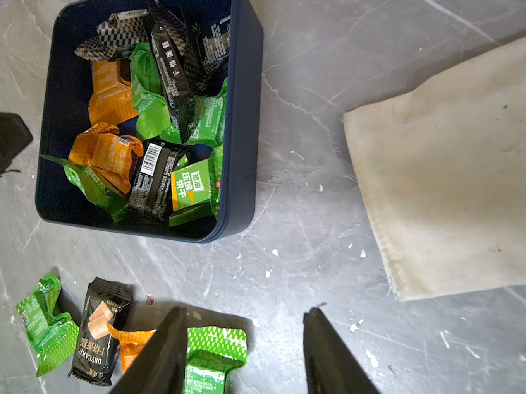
> Guess how far the long green packet near (x=50, y=327) is from the lens.
10.6 inches
> fingertips to the cloth near (x=479, y=154), forward component along the gripper's pointing direction only?
3.6 inches
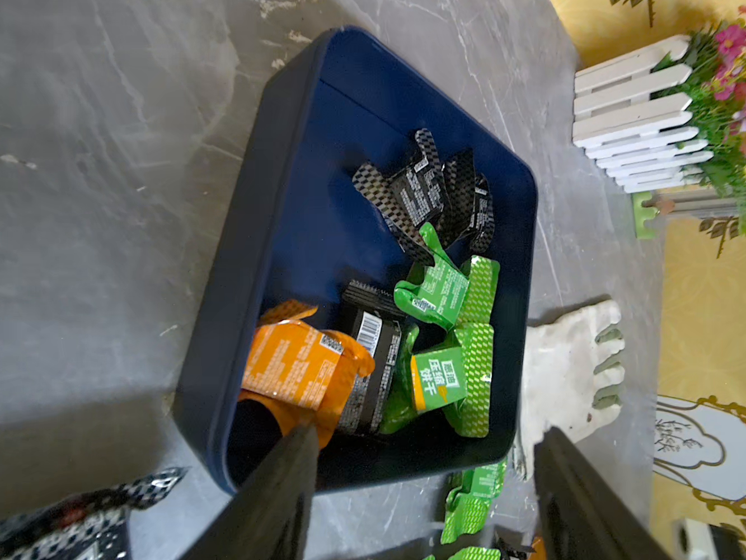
> Guess how far the black packet near (x=67, y=542) is from the lens.
4.9 inches
> fingertips to the green cookie packet near (x=429, y=295), forward component along the gripper's pointing direction only?
5.5 inches
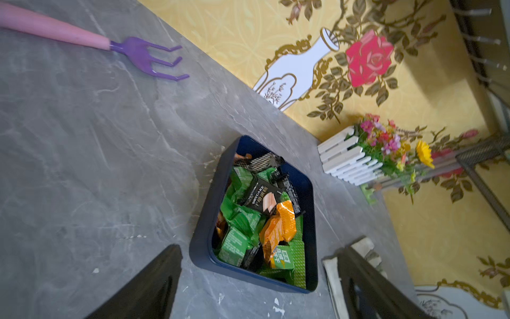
> Guess how far the green packet near (x=234, y=245) is from the lens.
9.2 inches
> fingertips to the storage box near (x=202, y=256), forward component along the gripper's pointing direction only?
2.7 inches
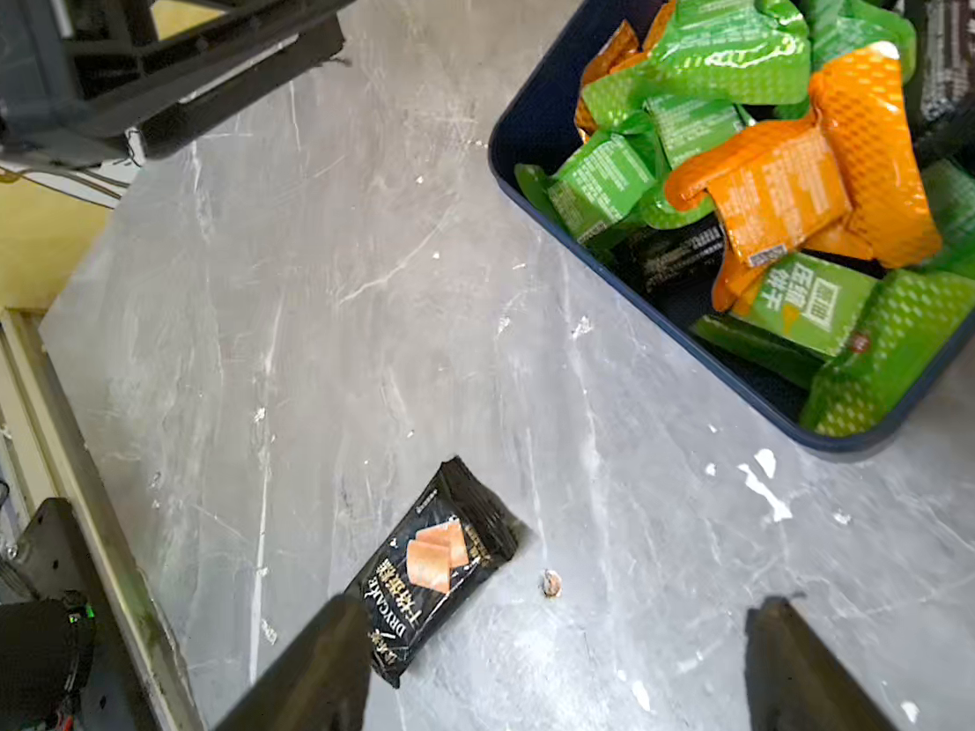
> Guess how far the orange packet near (x=859, y=81) is from the lens.
7.8 inches
